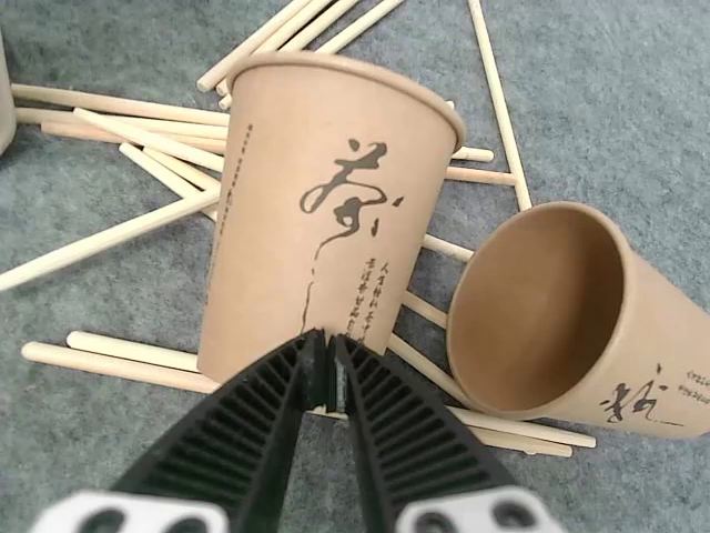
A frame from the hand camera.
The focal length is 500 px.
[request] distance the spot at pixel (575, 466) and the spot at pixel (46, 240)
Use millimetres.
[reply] 208 millimetres
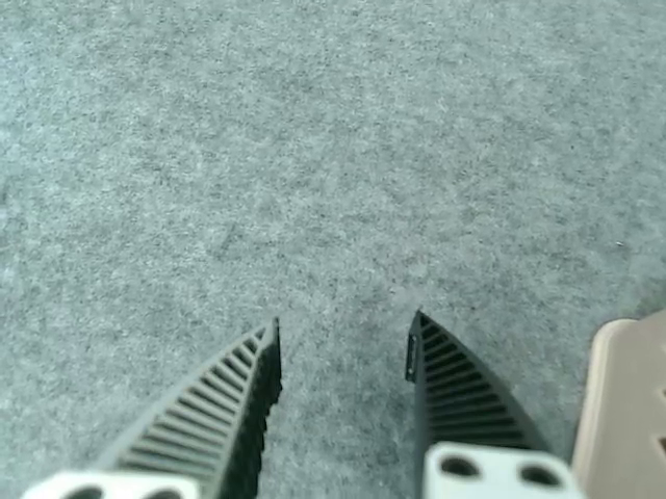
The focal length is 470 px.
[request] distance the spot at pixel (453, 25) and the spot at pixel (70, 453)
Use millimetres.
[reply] 248 millimetres
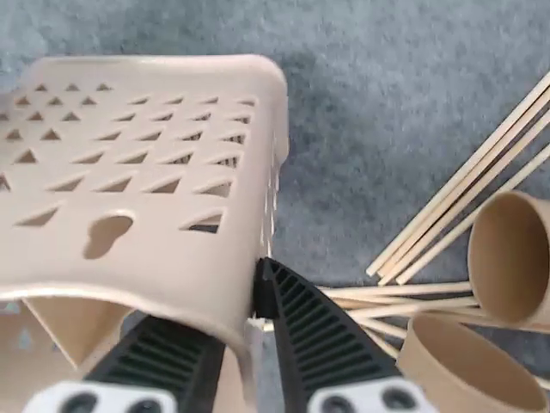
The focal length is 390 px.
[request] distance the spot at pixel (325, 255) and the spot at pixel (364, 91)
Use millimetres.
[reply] 111 millimetres
